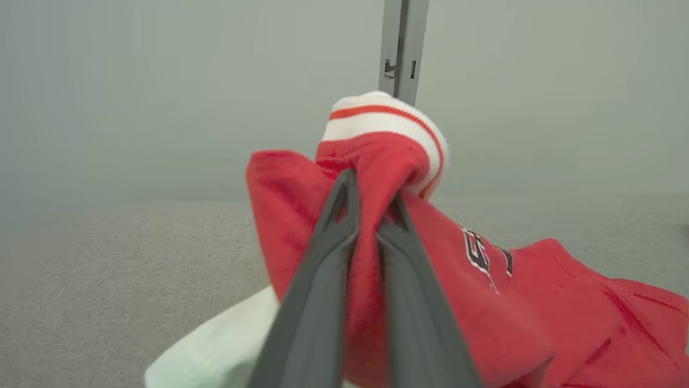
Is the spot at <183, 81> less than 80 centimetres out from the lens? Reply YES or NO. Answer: YES
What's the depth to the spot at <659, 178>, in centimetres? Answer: 83.9 centimetres
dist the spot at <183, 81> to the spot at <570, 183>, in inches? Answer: 35.7 inches
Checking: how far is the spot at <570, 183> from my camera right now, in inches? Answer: 32.4 inches
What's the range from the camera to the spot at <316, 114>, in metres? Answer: 0.680 metres
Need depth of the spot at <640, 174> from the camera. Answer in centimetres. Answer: 82.7 centimetres
